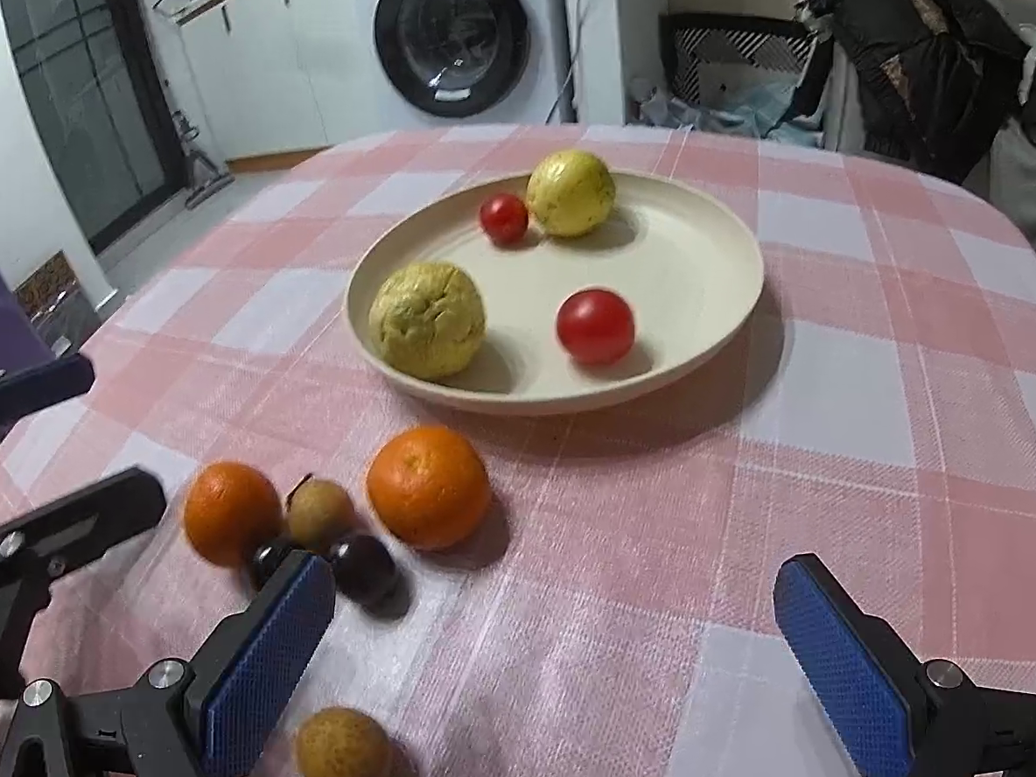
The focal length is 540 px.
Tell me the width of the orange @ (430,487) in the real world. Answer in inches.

Approximately 1.6in.

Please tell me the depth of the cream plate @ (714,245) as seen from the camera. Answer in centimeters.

Estimated at 25.3cm.

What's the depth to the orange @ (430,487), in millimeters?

Maybe 153mm.

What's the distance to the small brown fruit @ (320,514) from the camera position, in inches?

The small brown fruit @ (320,514) sits about 6.2in away.

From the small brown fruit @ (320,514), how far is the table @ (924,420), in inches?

Around 9.0in.

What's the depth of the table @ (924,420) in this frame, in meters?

Somewhere near 0.180m.

